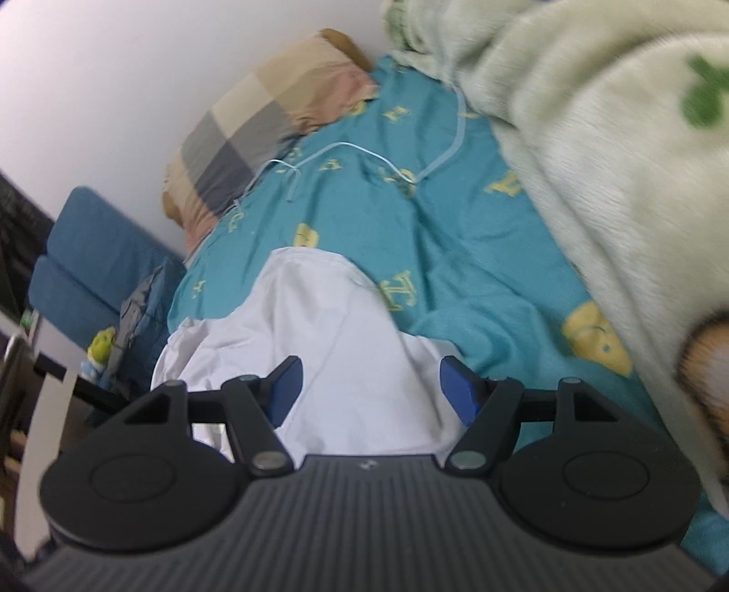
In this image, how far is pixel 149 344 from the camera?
93.0 cm

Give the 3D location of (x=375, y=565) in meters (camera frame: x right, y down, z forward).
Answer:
(0.001, 0.037, 0.033)

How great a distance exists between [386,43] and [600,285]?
47.83 inches

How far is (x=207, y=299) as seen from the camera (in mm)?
615

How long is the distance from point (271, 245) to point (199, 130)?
638 millimetres

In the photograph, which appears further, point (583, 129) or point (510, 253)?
point (510, 253)

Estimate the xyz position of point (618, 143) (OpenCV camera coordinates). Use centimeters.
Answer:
(10.8, -6.1, 10.8)

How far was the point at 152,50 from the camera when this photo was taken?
0.777 m

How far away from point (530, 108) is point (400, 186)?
26.6cm

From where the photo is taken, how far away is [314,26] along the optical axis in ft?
2.991

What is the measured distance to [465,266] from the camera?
305 mm

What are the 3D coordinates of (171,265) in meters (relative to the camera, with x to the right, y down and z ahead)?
(-0.759, -0.067, 1.136)

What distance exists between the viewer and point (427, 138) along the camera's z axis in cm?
45.7

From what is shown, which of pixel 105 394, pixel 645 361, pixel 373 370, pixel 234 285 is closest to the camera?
pixel 645 361

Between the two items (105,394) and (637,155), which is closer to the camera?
(637,155)

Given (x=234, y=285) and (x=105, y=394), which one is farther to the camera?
(x=105, y=394)

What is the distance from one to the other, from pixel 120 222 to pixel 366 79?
42.32 inches

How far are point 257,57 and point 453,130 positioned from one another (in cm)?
89.9

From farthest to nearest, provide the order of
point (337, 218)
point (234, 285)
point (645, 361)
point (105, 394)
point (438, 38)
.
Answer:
point (105, 394) > point (234, 285) > point (337, 218) > point (438, 38) > point (645, 361)

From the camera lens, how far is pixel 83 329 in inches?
43.50

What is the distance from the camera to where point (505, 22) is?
184 millimetres

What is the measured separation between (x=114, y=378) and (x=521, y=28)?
1319 mm

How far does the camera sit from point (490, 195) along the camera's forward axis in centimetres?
32.6
